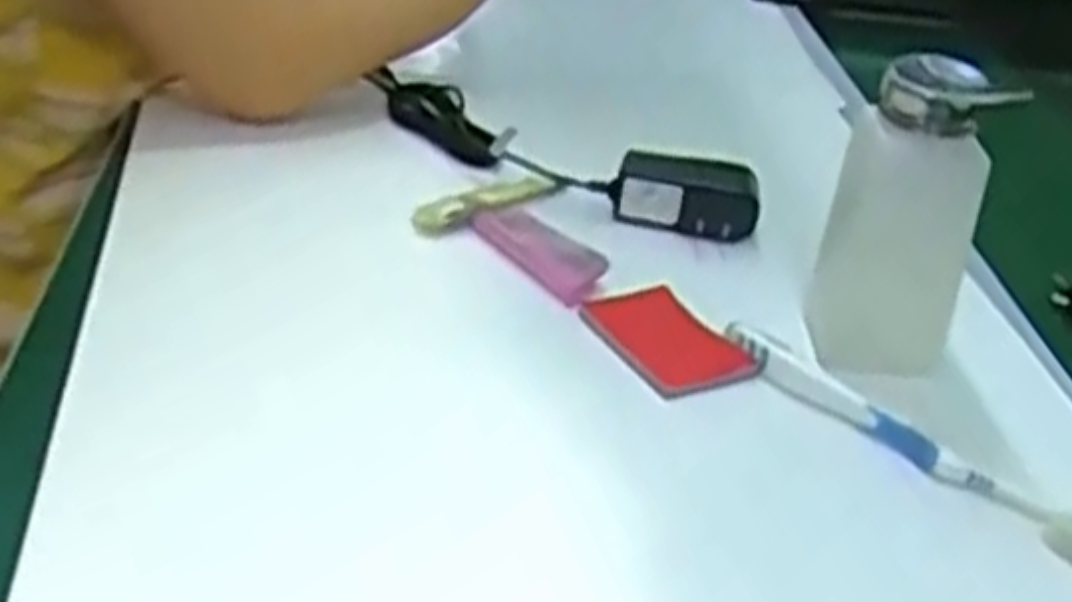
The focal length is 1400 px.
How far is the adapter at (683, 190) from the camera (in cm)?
71.8
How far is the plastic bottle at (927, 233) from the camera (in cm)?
59.9
